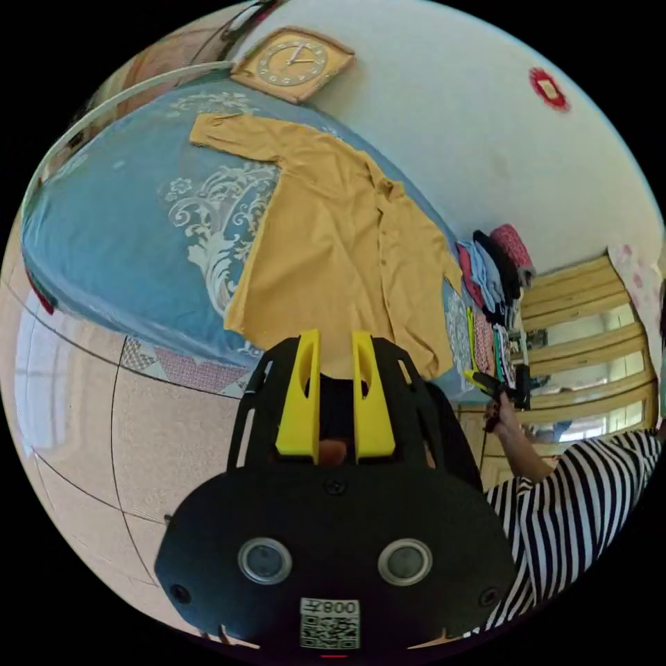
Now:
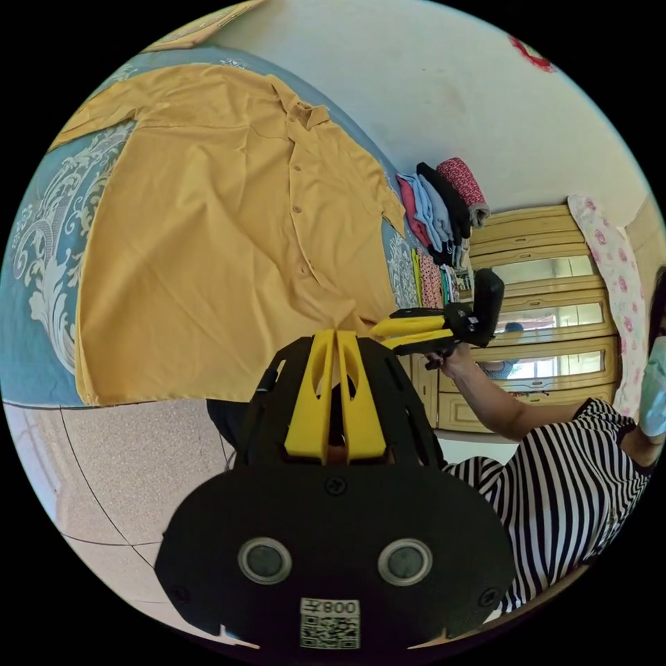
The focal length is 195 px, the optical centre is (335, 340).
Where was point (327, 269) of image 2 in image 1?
[401, 309]
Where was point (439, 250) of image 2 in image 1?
[492, 310]
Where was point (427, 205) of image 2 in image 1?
[482, 269]
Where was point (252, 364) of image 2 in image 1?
[347, 358]
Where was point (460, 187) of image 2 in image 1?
[510, 251]
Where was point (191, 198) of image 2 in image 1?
[322, 240]
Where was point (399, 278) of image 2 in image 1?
[454, 329]
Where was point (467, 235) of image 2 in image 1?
[518, 296]
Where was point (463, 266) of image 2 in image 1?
[516, 327]
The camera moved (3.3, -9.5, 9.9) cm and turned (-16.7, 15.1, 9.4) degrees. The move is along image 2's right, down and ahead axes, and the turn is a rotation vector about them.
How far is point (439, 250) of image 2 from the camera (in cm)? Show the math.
Match in image 1: (492, 310)
Lens distortion: too large to triangulate
Depth ~ 97.1 cm
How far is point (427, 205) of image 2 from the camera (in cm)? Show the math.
Match in image 1: (482, 269)
Lens distortion: too large to triangulate
Depth ~ 73.1 cm
